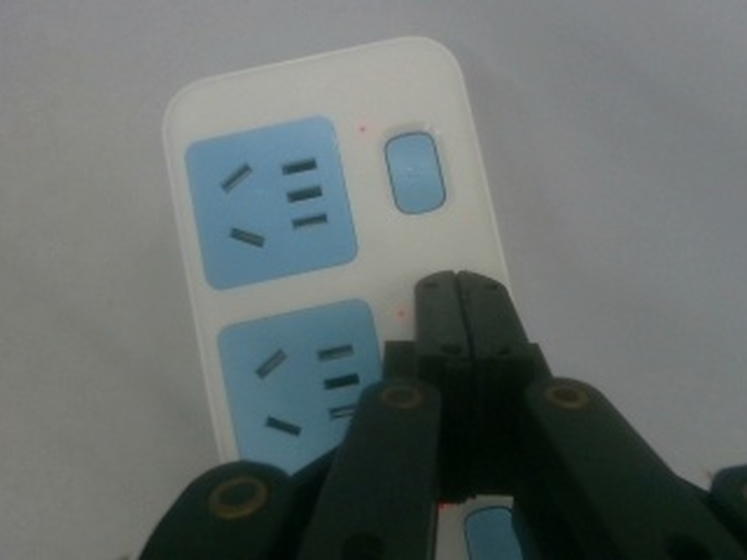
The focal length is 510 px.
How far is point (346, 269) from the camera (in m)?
0.11
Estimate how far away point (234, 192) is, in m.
0.11
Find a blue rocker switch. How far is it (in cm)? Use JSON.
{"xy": [416, 171], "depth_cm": 11.4}
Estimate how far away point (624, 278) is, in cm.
14.2
